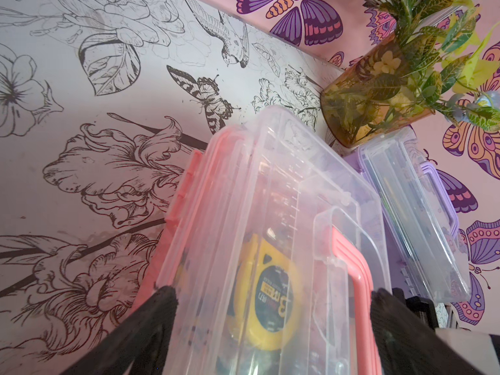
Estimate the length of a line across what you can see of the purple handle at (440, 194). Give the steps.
Actual span ≈ 12.4 cm
Edge pixels: (426, 162), (458, 232)
Span in the image = √((458 - 426)² + (232 - 162)²) = 77 px
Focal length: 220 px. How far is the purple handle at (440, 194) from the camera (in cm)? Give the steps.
Distance from the camera = focal length · actual span / span in the image = 220 · 12.4 / 77 = 35.4 cm
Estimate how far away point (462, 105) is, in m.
0.357
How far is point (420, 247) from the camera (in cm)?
32.9
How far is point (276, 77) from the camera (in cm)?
38.2
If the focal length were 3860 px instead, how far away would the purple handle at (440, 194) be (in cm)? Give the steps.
Distance from the camera = focal length · actual span / span in the image = 3860 · 12.4 / 77 = 621.6 cm
